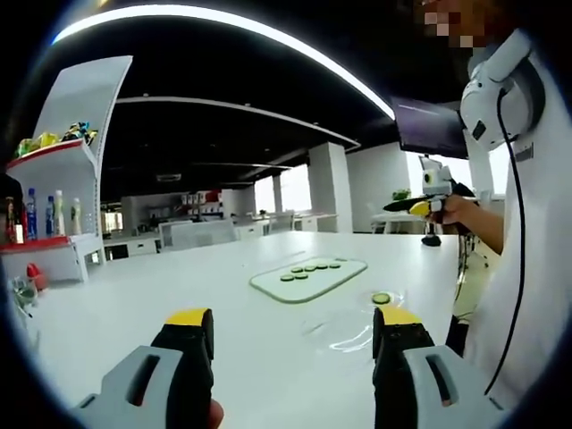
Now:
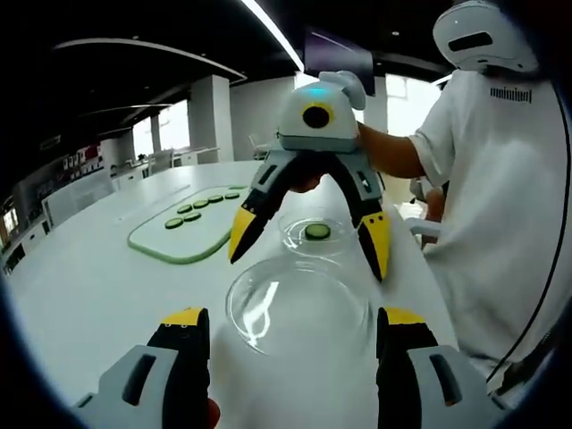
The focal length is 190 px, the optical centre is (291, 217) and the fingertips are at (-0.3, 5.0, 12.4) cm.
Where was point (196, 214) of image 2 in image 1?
[304, 275]
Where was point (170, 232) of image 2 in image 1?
[283, 283]
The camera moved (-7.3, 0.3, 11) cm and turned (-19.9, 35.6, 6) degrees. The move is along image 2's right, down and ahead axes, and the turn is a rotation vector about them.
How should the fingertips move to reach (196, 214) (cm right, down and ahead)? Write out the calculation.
Same point in image 1: (304, 275)
Lens distortion: too large to triangulate
Estimated depth ≈ 30.0 cm
Right of the camera ≈ -16.7 cm
Down from the camera ≈ -0.6 cm
Offset = (right, down, depth) - fingertips = (-16.7, -0.6, 30.0) - (-0.3, 5.0, 12.4) = (-16.4, -5.6, 17.6) cm
Is that point where the fingertips would close? no
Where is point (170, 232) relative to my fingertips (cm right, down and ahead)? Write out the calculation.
Same point in image 1: (283, 283)
Lens distortion: too large to triangulate
Estimated depth ≈ 24.5 cm
Right of the camera ≈ -18.5 cm
Down from the camera ≈ 2.3 cm
Offset = (right, down, depth) - fingertips = (-18.5, 2.3, 24.5) - (-0.3, 5.0, 12.4) = (-18.2, -2.7, 12.1) cm
Is that point where the fingertips would close? no
